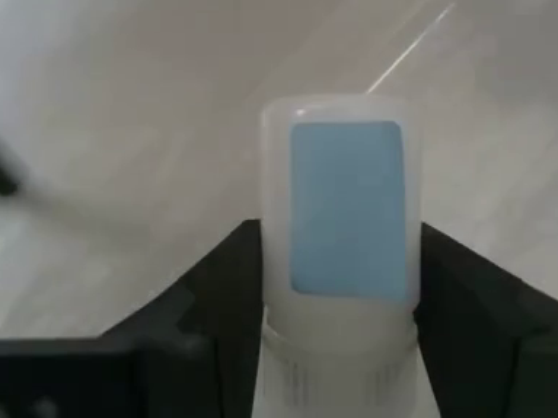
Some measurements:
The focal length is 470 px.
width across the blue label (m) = 0.02
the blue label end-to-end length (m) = 0.03
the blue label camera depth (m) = 0.08
